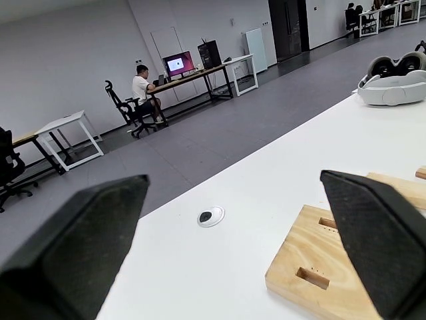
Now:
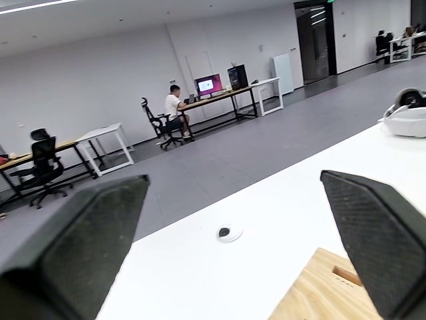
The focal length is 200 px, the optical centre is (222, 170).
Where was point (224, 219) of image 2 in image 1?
[205, 203]
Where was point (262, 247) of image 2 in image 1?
[246, 228]
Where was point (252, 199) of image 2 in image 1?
[233, 179]
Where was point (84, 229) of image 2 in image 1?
on the gripper
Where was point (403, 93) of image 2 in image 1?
[375, 62]
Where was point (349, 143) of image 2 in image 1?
[325, 116]
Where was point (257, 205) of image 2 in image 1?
[239, 186]
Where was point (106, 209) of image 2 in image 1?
on the gripper
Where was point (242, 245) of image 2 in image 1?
[226, 228]
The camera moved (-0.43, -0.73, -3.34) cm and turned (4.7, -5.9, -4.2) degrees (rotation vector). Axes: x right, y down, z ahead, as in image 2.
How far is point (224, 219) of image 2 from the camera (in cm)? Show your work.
Match in image 1: (205, 203)
Lens distortion: small
Without the rotation = (205, 203) rotated by (-4.7, 5.9, 4.2) degrees = (223, 219)
Disparity in x = 223 - 224 = -1 px, too small to triangulate
Depth by eye ≈ 47.9 cm
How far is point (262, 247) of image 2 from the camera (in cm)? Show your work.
Match in image 1: (246, 228)
Lens distortion: small
Without the rotation = (246, 228) rotated by (-4.7, 5.9, 4.2) degrees = (263, 250)
Disparity in y = 250 - 247 = 3 px, too small to triangulate
Depth by eye ≈ 38.3 cm
